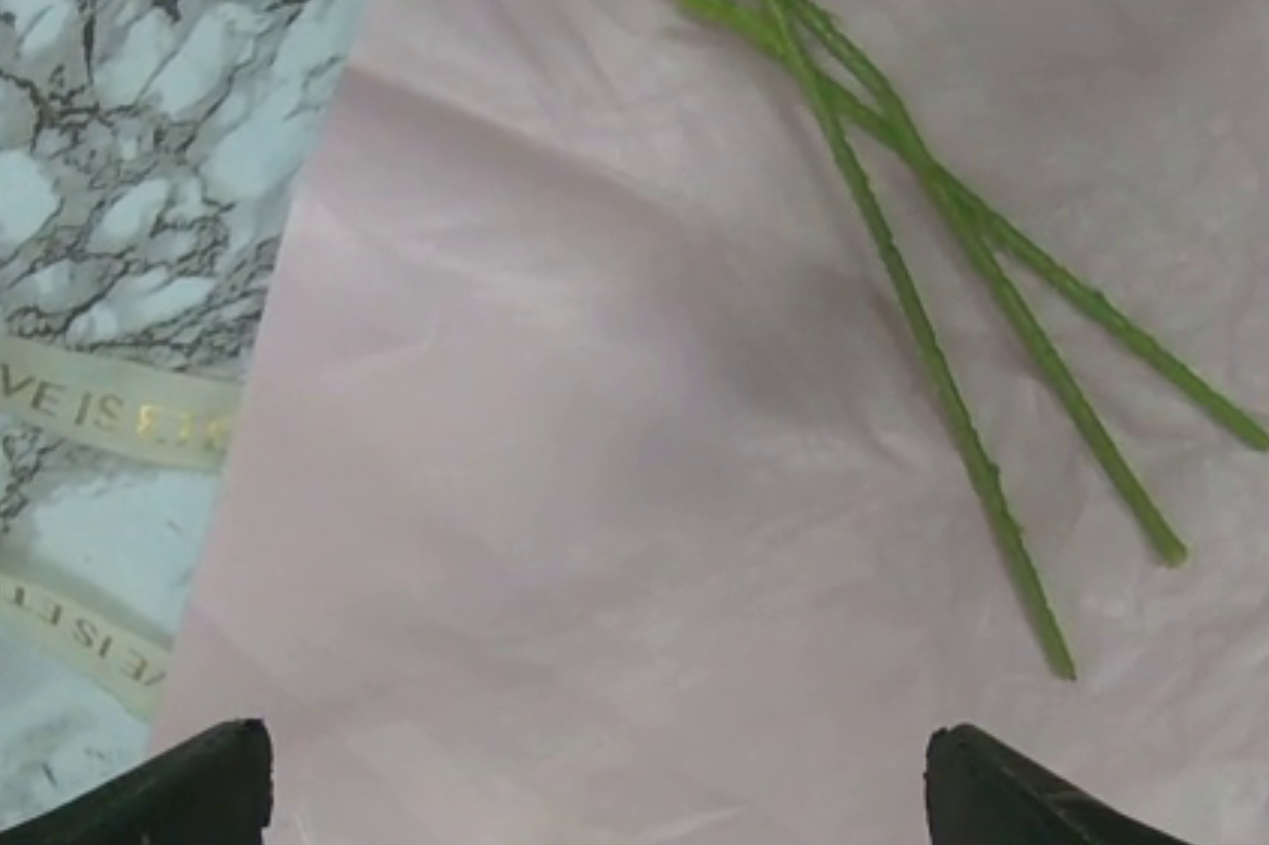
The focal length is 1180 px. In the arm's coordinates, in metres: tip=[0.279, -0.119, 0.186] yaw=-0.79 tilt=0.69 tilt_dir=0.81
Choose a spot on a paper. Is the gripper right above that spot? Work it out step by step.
Paper: at (605, 593)
Spot straight below the gripper: (634, 550)
Error right in the image ≈ -0.008 m
Error up in the image ≈ -0.011 m
Image right, in the arm's axes = (cos(yaw), sin(yaw)) = (cos(-0.79), sin(-0.79)) = (0.704, -0.710)
Image up, in the arm's axes = (-sin(yaw), cos(yaw)) = (0.710, 0.704)
Move = error right × image right + error up × image up = -0.008 × (0.704, -0.710) + (-0.011) × (0.710, 0.704) = (-0.013, -0.002) m
New position = tip + move = (0.279, -0.119) + (-0.013, -0.002) = (0.266, -0.121) m
Length of the move = √((-0.013)² + (-0.002)²) = 0.013 m
Lined up (within 0.02 m)? 0.013 < 0.02, so yes
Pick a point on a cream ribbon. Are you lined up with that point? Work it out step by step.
Cream ribbon: at (163, 419)
Spot straight below the gripper: (634, 550)
Error right in the image ≈ -0.125 m
Error up in the image ≈ 0.036 m
Image right, in the arm's axes = (cos(yaw), sin(yaw)) = (cos(-0.79), sin(-0.79)) = (0.704, -0.710)
Image up, in the arm's axes = (-sin(yaw), cos(yaw)) = (0.710, 0.704)
Move = error right × image right + error up × image up = -0.125 × (0.704, -0.710) + 0.036 × (0.710, 0.704) = (-0.062, 0.114) m
New position = tip + move = (0.279, -0.119) + (-0.062, 0.114) = (0.217, -0.005) m
Length of the move = √((-0.062)² + 0.114²) = 0.130 m
Lined up (within 0.02 m)? 0.130 ≥ 0.02, so no
